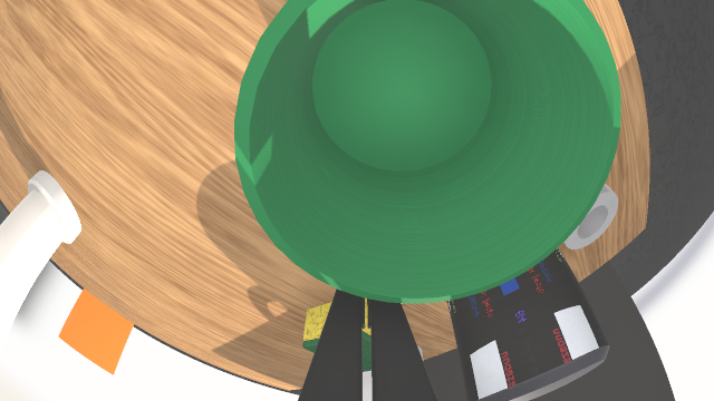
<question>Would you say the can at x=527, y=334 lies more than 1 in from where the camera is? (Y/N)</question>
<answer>Y</answer>
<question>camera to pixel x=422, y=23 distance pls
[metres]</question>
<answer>0.088 m</answer>
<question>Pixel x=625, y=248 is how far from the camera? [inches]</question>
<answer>56.3 in</answer>
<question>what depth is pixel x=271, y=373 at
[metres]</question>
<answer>0.385 m</answer>
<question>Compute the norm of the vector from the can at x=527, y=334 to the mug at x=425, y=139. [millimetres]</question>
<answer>98 mm</answer>
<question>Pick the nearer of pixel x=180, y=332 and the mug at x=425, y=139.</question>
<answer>the mug at x=425, y=139</answer>
